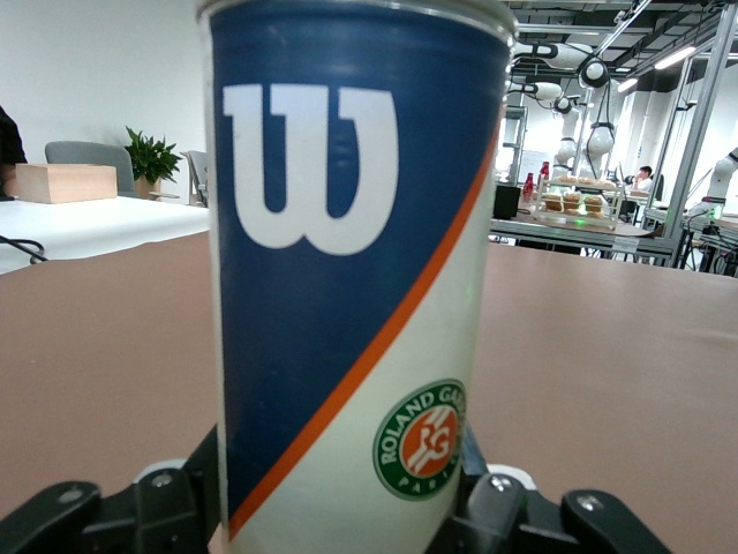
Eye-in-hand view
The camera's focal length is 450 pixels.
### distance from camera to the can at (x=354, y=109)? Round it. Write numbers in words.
three inches

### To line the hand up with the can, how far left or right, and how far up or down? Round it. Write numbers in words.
zero inches right; four inches up

